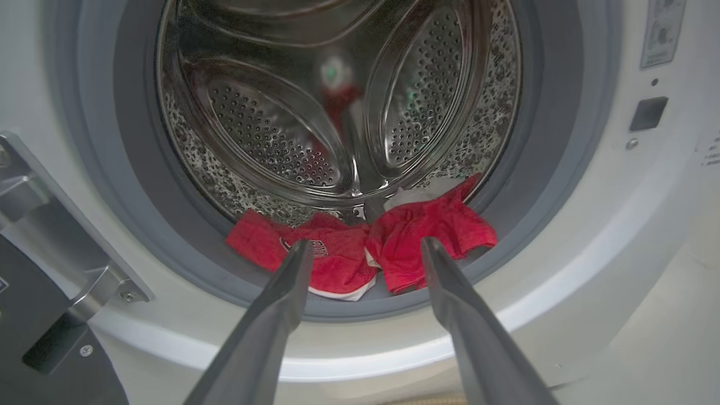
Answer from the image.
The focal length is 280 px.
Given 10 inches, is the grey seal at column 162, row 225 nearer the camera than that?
Yes
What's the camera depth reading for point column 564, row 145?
7.2 inches
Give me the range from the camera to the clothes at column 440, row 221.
10.9 inches
